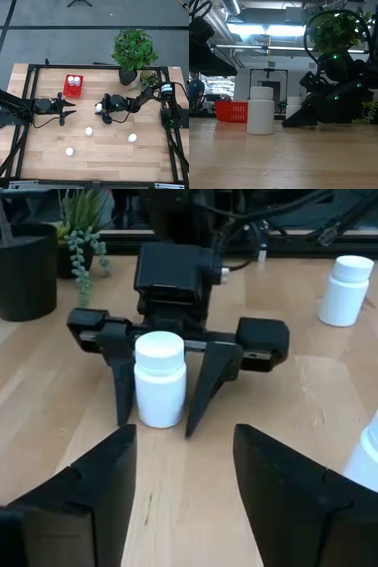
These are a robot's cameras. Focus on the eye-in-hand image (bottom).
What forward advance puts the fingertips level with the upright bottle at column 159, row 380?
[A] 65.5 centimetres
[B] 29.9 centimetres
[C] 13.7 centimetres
[C] 13.7 centimetres
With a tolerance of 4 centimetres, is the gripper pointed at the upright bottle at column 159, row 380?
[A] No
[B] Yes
[B] Yes
